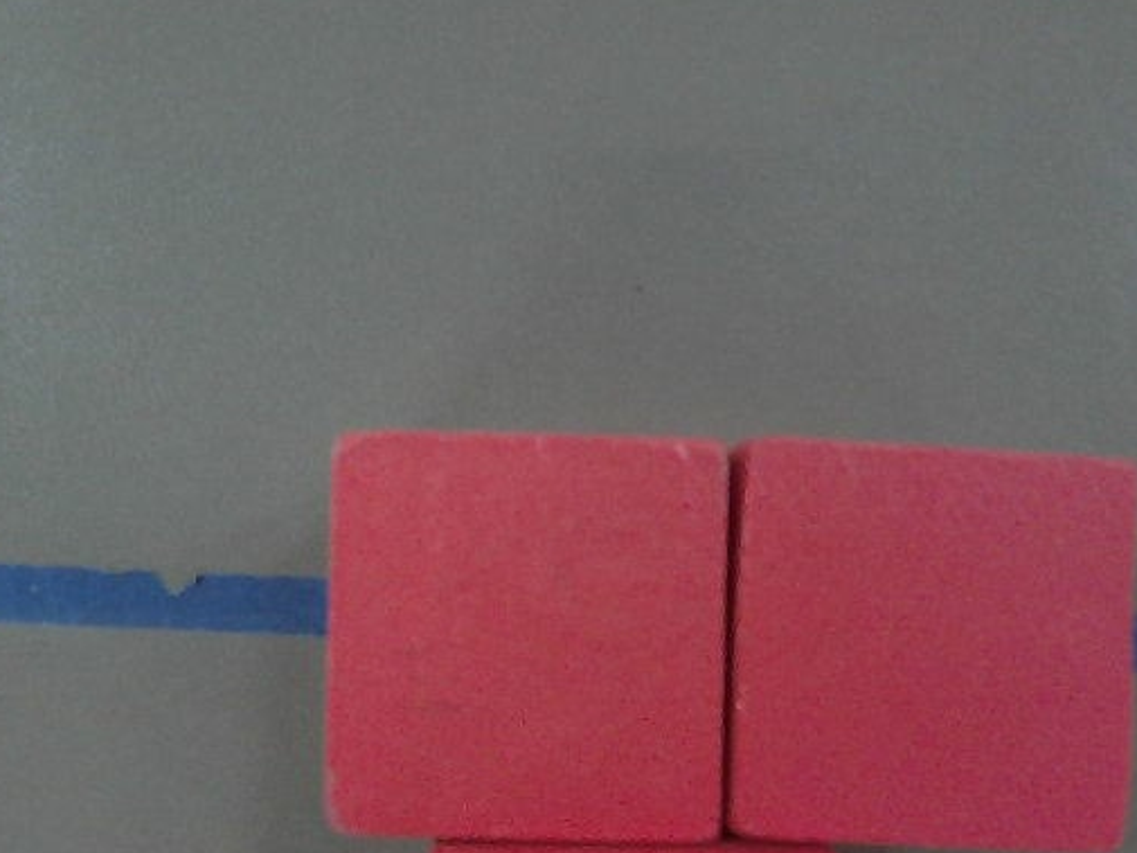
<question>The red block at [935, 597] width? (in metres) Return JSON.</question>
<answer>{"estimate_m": 0.050}</answer>
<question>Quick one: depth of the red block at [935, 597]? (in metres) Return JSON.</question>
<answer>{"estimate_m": 0.132}</answer>
